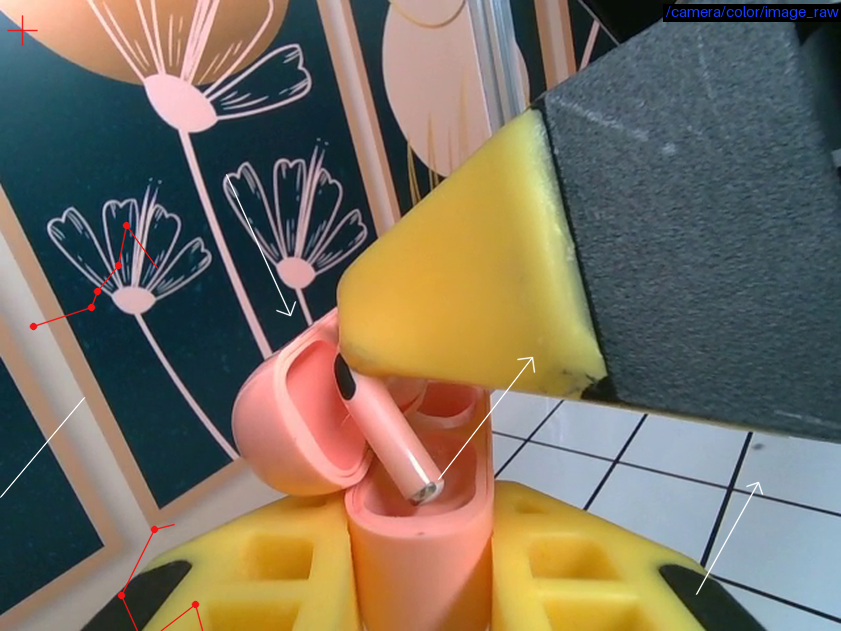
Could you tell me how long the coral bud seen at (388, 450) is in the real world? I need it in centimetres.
2.5 centimetres
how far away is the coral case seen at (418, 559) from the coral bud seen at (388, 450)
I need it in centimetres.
1.5 centimetres
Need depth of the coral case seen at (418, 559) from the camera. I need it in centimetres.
6.6 centimetres
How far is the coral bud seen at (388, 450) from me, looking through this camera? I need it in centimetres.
7.3 centimetres
